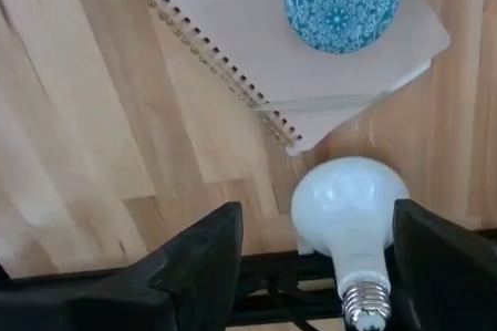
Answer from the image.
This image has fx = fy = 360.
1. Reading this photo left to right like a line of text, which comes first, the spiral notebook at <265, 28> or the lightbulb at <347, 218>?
the spiral notebook
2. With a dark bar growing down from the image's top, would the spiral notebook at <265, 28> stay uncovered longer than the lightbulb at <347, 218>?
no
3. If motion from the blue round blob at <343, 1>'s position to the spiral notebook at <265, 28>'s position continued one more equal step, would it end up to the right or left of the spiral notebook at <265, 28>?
left
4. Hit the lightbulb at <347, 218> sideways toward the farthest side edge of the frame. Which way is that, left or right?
left
